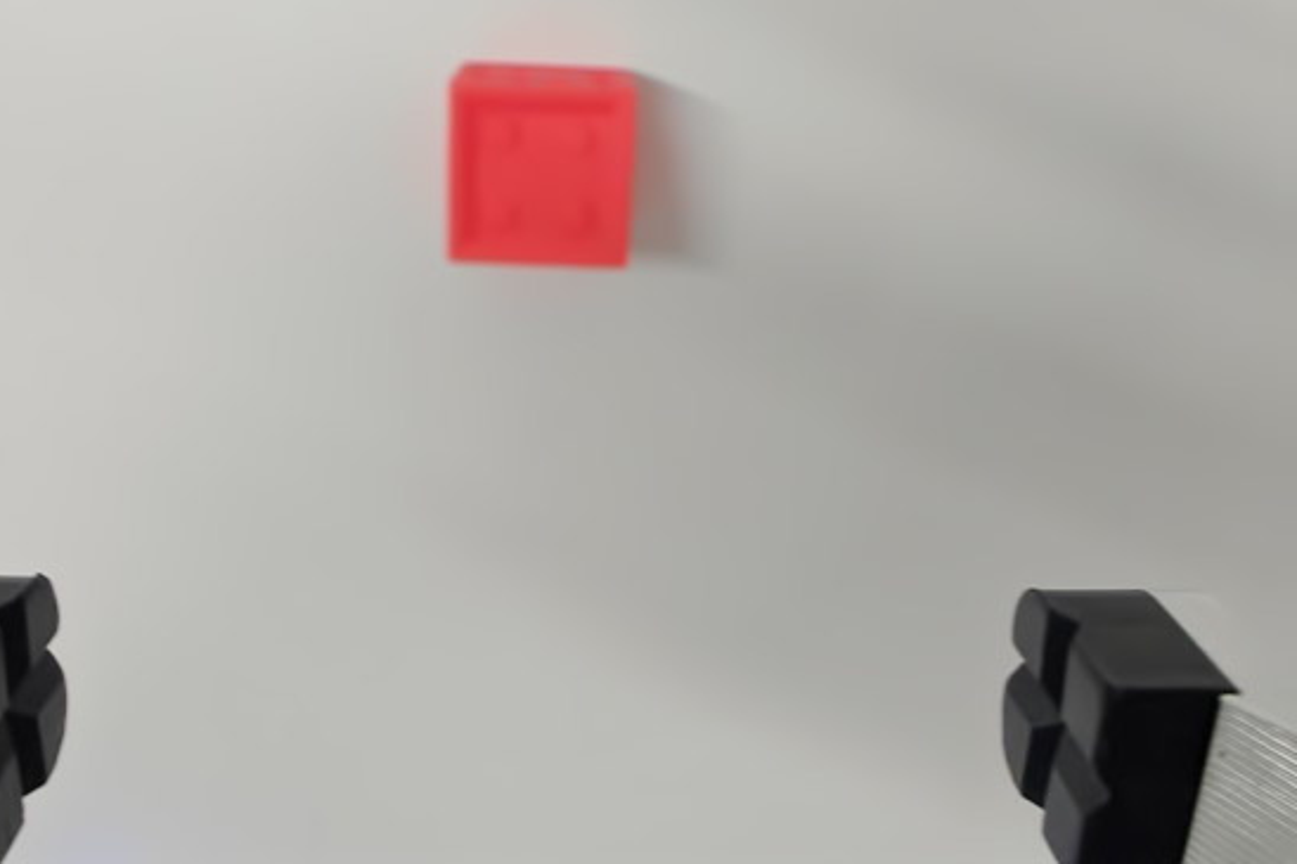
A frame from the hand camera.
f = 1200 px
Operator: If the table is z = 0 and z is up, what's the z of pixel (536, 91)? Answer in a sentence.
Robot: It's 1.9 inches up.
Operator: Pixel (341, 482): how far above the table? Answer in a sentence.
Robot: Its height is 0.0 inches.
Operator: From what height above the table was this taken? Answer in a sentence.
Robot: It's 15.6 inches up.
